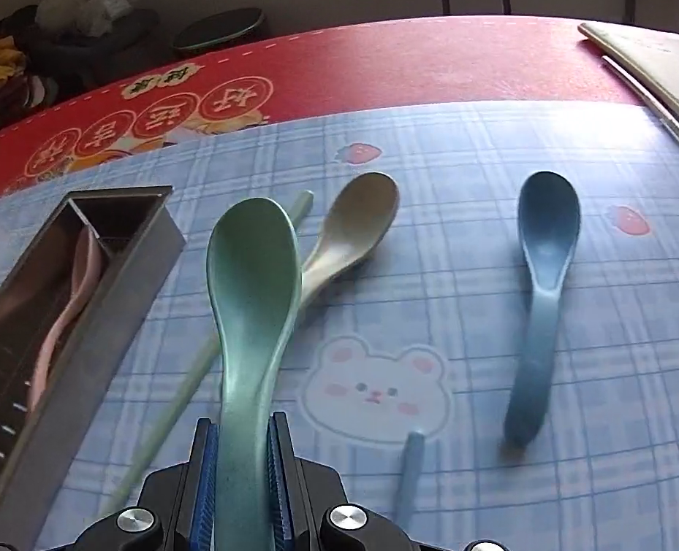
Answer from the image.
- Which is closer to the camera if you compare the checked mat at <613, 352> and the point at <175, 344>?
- The checked mat at <613, 352>.
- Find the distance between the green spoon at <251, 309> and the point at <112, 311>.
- 4.2 inches.
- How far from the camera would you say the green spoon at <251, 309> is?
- 5.6 inches.
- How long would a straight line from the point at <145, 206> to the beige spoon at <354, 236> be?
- 5.0 inches.
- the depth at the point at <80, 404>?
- 7.3 inches.
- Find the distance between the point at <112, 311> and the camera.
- 8.1 inches.
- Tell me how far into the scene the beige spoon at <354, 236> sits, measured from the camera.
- 9.3 inches.
